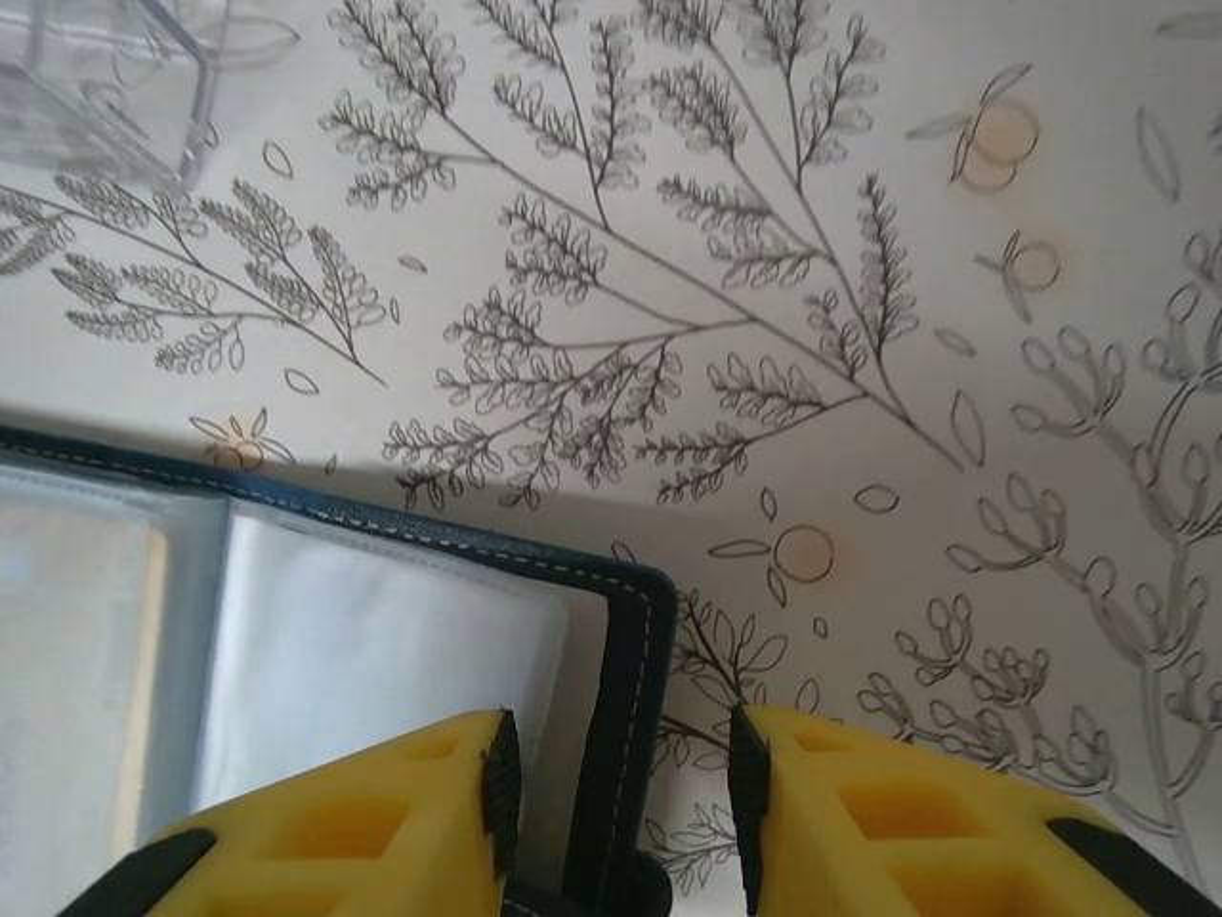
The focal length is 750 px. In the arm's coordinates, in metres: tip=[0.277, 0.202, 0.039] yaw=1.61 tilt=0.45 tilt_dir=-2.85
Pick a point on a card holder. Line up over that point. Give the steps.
Card holder: at (608, 877)
Spot straight below the gripper: (627, 735)
Gap right in the image ≈ -0.003 m
Gap up in the image ≈ -0.019 m
Image right, in the arm's axes = (cos(yaw), sin(yaw)) = (cos(1.61), sin(1.61)) = (-0.039, 0.999)
Image up, in the arm's axes = (-sin(yaw), cos(yaw)) = (-0.999, -0.039)
Move = gap right × image right + gap up × image up = -0.003 × (-0.039, 0.999) + (-0.019) × (-0.999, -0.039) = (0.019, -0.002) m
New position = tip + move = (0.277, 0.202) + (0.019, -0.002) = (0.296, 0.200) m
Length of the move = √(0.019² + (-0.002)²) = 0.019 m
Already lined up (within 0.02 m)? 0.019 < 0.02, so yes
